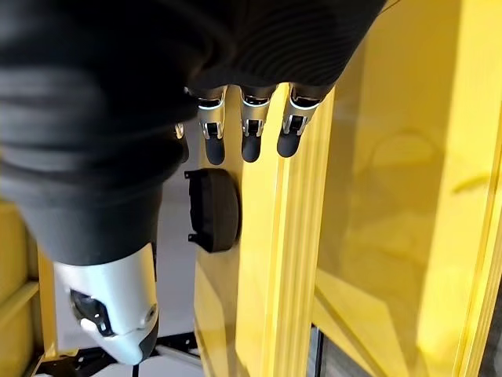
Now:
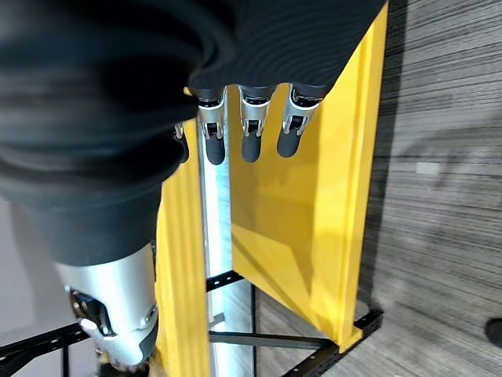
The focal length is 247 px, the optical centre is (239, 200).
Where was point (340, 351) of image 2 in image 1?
out of view
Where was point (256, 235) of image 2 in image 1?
[338, 281]
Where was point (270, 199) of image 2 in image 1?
[362, 245]
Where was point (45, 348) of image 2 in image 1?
hidden
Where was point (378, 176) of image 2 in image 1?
out of view
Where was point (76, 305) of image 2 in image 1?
on the gripper
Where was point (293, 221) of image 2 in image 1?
[393, 276]
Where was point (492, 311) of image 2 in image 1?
out of view
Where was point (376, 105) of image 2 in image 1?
out of view
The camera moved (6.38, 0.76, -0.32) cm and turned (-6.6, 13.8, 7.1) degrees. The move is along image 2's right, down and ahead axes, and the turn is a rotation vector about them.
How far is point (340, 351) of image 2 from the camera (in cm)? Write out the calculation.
In image 1: out of view, so can't triangulate
Depth ≈ 51.4 cm
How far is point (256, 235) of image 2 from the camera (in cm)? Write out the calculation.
In image 1: (338, 281)
Lens distortion: small
Without the rotation = (338, 281) rotated by (6.6, -13.8, -7.1) degrees = (279, 238)
Disparity in x = 279 - 256 = 23 px
Pixels from centre = 279 - 239 = 40 px
Depth = (focal length × move right - pixels from centre × move ahead) / disparity = (247 × 6.38 - 40 × (-0.32)) / 23 = (1575.86 - (-12.8)) / 23 = 1588.66 / 23 = 69.1 cm
